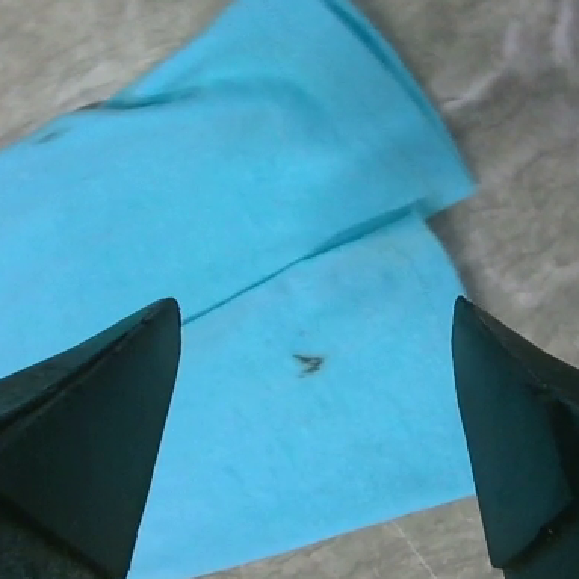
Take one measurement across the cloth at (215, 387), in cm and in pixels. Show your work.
Real size ~ 21.1 cm
Endpoints: (47, 126), (314, 540)
Size in pixels = sqrt((314 - 47)**2 + (540 - 126)**2) = 493 px
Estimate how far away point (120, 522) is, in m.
0.108
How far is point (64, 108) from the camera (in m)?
0.210
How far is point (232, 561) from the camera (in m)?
0.283
